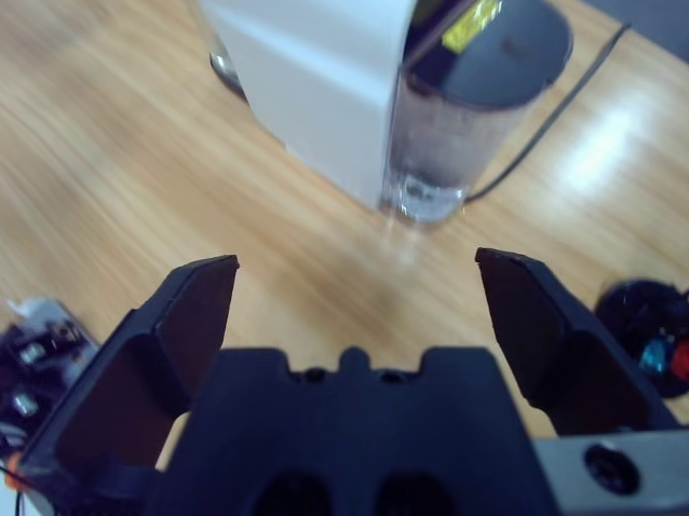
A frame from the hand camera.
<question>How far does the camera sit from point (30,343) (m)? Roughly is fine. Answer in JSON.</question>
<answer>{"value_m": 0.28}</answer>
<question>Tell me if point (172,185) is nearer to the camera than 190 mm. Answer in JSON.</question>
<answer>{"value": false}</answer>
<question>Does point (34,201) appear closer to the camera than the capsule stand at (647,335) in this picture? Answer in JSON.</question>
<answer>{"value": false}</answer>
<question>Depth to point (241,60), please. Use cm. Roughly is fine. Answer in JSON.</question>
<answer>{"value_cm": 29}</answer>
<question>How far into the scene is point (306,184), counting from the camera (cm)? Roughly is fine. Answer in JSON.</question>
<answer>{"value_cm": 36}</answer>
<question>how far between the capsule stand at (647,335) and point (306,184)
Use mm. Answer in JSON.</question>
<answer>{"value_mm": 356}</answer>
